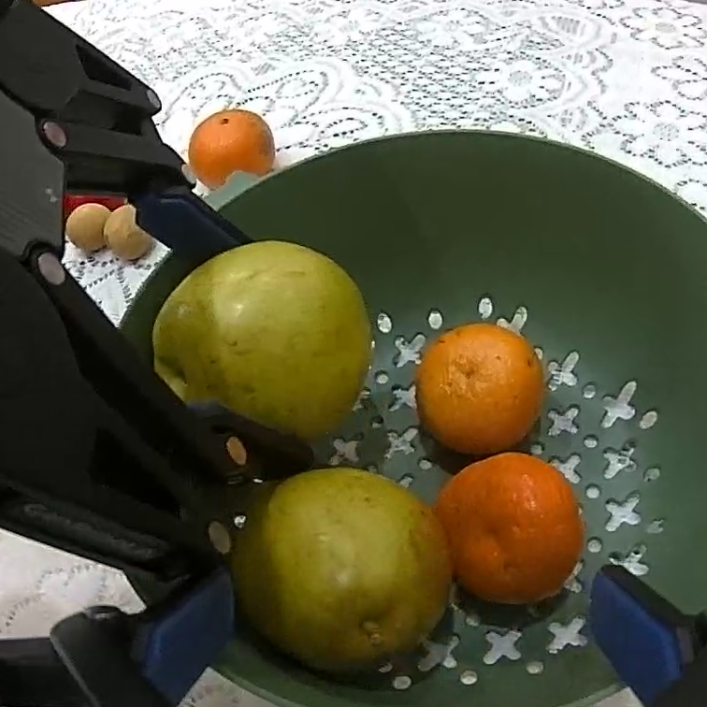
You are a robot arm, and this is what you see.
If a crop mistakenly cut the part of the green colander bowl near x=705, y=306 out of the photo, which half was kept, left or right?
left

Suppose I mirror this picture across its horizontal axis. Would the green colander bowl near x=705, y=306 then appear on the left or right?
right

